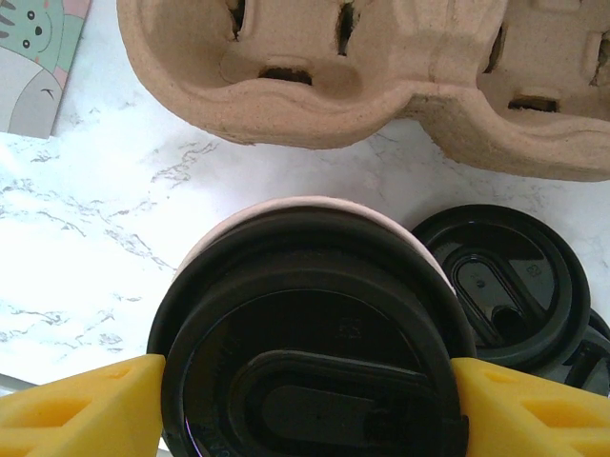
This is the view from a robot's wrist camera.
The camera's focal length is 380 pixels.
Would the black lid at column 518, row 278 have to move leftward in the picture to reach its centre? Yes
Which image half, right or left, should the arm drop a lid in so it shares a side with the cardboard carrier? Right
